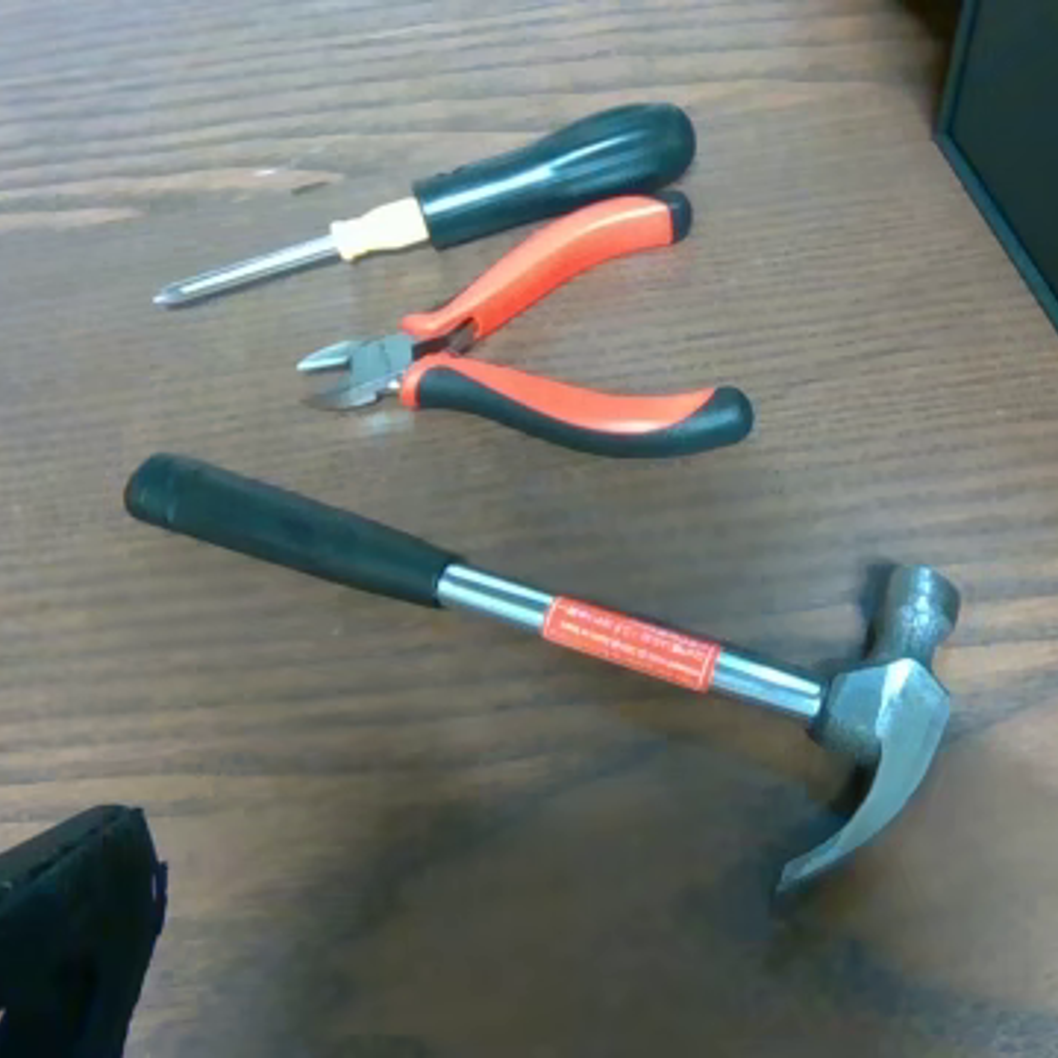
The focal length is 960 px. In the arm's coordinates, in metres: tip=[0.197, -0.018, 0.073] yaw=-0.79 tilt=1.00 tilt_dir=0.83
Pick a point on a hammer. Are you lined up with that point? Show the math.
Hammer: pixel (871, 709)
Where the gripper would land if it went straight down: (658, 966)
Error right in the picture ≈ 0.040 m
Error up in the picture ≈ 0.040 m
Picture right, in the arm's axes = (cos(yaw), sin(yaw)) = (cos(-0.79), sin(-0.79)) = (0.704, -0.710)
Picture up, in the arm's axes = (-sin(yaw), cos(yaw)) = (0.710, 0.704)
Move = error right × picture right + error up × picture up = 0.040 × (0.704, -0.710) + 0.040 × (0.710, 0.704) = (0.057, 0.000) m
New position = tip + move = (0.197, -0.018) + (0.057, 0.000) = (0.254, -0.018) m
Distance to move = √(0.057² + 0.000²) = 0.057 m
Lined up (within 0.02 m)? 0.057 ≥ 0.02, so no
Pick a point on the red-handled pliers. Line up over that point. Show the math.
Red-handled pliers: pixel (415, 365)
Where the gripper would land if it went straight down: (658, 966)
Error right in the picture ≈ -0.055 m
Error up in the picture ≈ 0.129 m
Picture right, in the arm's axes = (cos(yaw), sin(yaw)) = (cos(-0.79), sin(-0.79)) = (0.704, -0.710)
Picture up, in the arm's axes = (-sin(yaw), cos(yaw)) = (0.710, 0.704)
Move = error right × picture right + error up × picture up = -0.055 × (0.704, -0.710) + 0.129 × (0.710, 0.704) = (0.053, 0.130) m
New position = tip + move = (0.197, -0.018) + (0.053, 0.130) = (0.250, 0.112) m
Distance to move = √(0.053² + 0.130²) = 0.140 m
Lined up before the move (within 0.02 m)? 0.140 ≥ 0.02, so no
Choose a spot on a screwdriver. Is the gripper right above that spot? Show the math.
Screwdriver: pixel (609, 157)
Where the gripper would land if it went straight down: (658, 966)
Error right in the picture ≈ -0.009 m
Error up in the picture ≈ 0.192 m
Picture right, in the arm's axes = (cos(yaw), sin(yaw)) = (cos(-0.79), sin(-0.79)) = (0.704, -0.710)
Picture up, in the arm's axes = (-sin(yaw), cos(yaw)) = (0.710, 0.704)
Move = error right × picture right + error up × picture up = -0.009 × (0.704, -0.710) + 0.192 × (0.710, 0.704) = (0.130, 0.142) m
New position = tip + move = (0.197, -0.018) + (0.130, 0.142) = (0.327, 0.124) m
Distance to move = √(0.130² + 0.142²) = 0.193 m
Lined up (within 0.02 m)? 0.193 ≥ 0.02, so no
